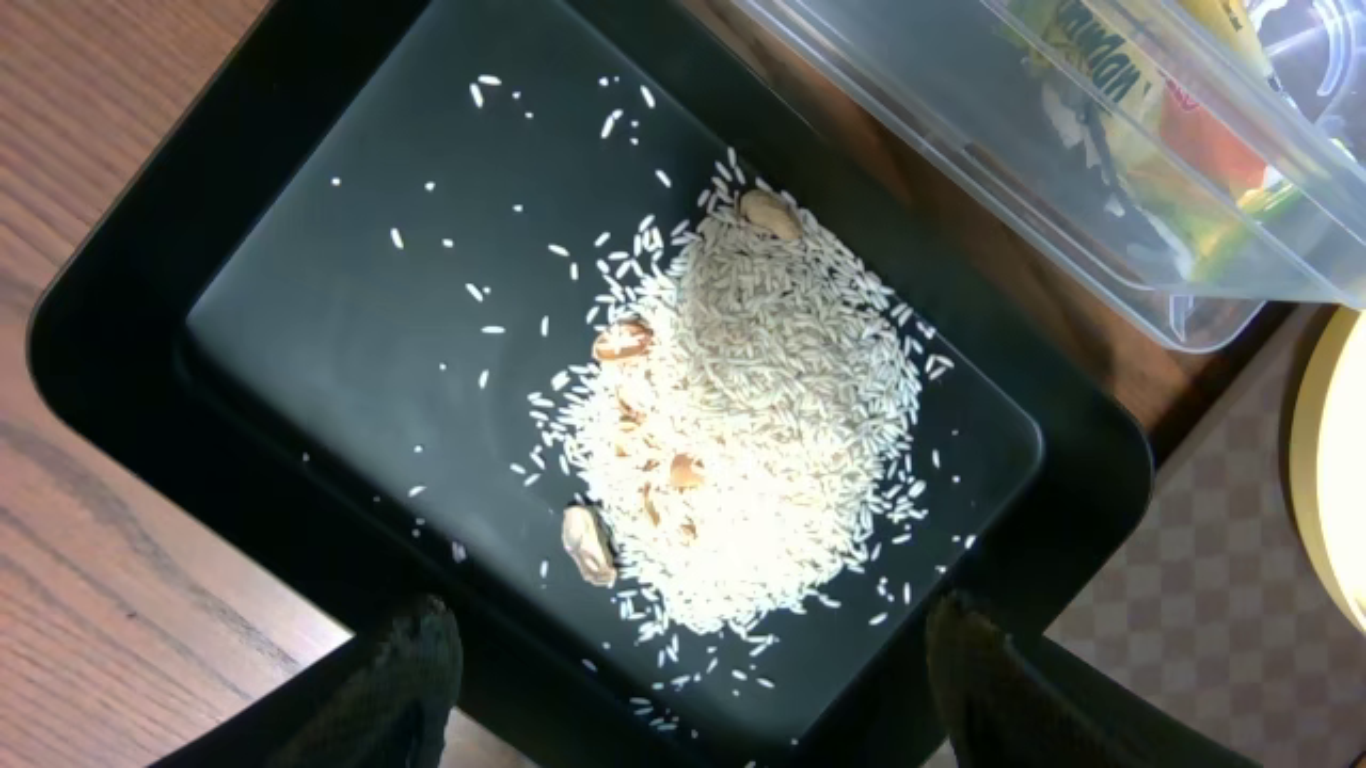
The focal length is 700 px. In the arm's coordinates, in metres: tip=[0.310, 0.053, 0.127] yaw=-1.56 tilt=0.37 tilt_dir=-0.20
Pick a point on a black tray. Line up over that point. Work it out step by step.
Black tray: pixel (302, 374)
Going straight down, the gripper lands at: (653, 451)
Error right in the image ≈ -0.112 m
Error up in the image ≈ 0.025 m
Image right, in the arm's axes = (cos(yaw), sin(yaw)) = (cos(-1.56), sin(-1.56)) = (0.011, -1.000)
Image up, in the arm's axes = (-sin(yaw), cos(yaw)) = (1.000, 0.011)
Move = error right × image right + error up × image up = -0.112 × (0.011, -1.000) + 0.025 × (1.000, 0.011) = (0.024, 0.112) m
Goal = tip + move = (0.310, 0.053) + (0.024, 0.112) = (0.334, 0.165) m
Distance to move = √(0.024² + 0.112²) = 0.115 m
Lined up already (within 0.02 m)? 0.115 ≥ 0.02, so no
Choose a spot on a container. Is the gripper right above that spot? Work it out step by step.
Container: pixel (1145, 124)
Going straight down, the gripper lands at: (653, 451)
Error right in the image ≈ 0.115 m
Error up in the image ≈ 0.090 m
Image right, in the arm's axes = (cos(yaw), sin(yaw)) = (cos(-1.56), sin(-1.56)) = (0.011, -1.000)
Image up, in the arm's axes = (-sin(yaw), cos(yaw)) = (1.000, 0.011)
Move = error right × image right + error up × image up = 0.115 × (0.011, -1.000) + 0.090 × (1.000, 0.011) = (0.091, -0.114) m
Goal = tip + move = (0.310, 0.053) + (0.091, -0.114) = (0.401, -0.061) m
Distance to move = √(0.091² + (-0.114)²) = 0.146 m
Lined up (within 0.02 m)? 0.146 ≥ 0.02, so no
